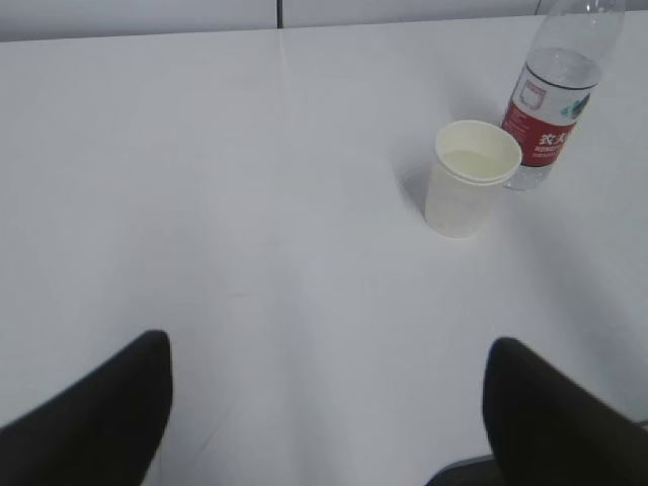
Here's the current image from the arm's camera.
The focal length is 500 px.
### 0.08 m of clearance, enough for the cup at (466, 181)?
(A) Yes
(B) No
(A)

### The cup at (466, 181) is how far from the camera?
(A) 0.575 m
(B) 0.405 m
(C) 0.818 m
(B)

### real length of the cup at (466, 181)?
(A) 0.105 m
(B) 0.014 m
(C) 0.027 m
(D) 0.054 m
(A)

